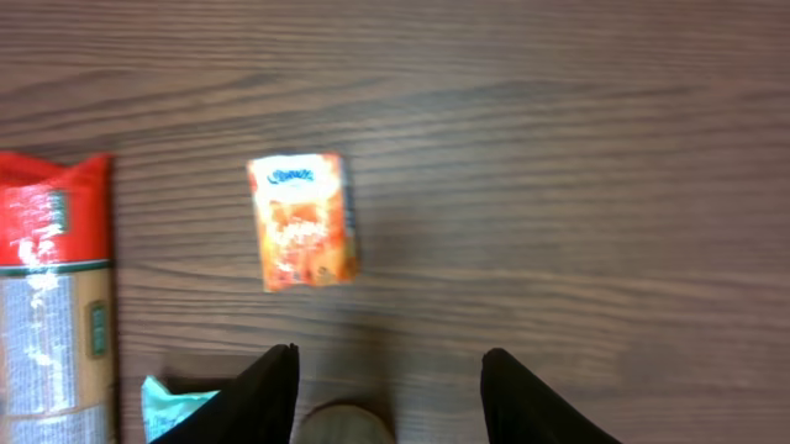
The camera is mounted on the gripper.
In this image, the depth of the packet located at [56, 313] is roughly 219 millimetres.
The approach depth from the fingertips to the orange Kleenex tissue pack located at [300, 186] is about 135 millimetres.
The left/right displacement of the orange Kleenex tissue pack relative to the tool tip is 51 millimetres left.
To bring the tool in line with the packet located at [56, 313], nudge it left.
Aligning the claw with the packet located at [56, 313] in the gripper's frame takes 186 millimetres left and 67 millimetres down.
